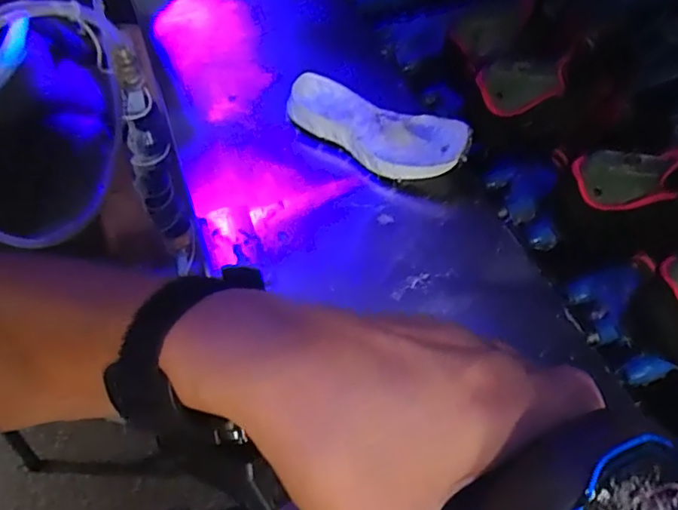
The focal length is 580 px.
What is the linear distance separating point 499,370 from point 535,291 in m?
0.255

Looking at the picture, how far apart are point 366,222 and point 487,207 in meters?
0.107

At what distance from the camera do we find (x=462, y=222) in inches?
19.24

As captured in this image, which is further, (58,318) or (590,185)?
(590,185)

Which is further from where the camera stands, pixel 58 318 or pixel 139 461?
pixel 139 461

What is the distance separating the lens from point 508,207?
0.534 m

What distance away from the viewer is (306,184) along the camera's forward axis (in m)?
0.546

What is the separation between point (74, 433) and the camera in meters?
1.085

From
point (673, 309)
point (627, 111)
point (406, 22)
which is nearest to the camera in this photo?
point (673, 309)

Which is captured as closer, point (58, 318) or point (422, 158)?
point (58, 318)

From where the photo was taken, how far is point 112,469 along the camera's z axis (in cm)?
105.5

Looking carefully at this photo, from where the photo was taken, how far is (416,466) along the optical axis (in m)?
0.182

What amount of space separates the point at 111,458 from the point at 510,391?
104.2 centimetres

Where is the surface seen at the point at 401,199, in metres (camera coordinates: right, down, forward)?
(0.054, -0.048, 0.503)

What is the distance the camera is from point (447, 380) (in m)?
0.194

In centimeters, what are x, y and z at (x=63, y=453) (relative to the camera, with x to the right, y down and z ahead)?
(-51.6, 37.2, 108.0)

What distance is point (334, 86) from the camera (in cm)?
56.6

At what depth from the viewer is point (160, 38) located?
0.640 metres

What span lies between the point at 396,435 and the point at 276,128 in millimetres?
424

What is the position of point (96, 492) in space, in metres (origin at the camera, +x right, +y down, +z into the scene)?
(-0.435, 0.425, 1.035)

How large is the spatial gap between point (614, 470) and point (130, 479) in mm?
1049

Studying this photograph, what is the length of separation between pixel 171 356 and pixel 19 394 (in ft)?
0.324

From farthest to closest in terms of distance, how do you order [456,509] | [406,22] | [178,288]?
1. [406,22]
2. [178,288]
3. [456,509]
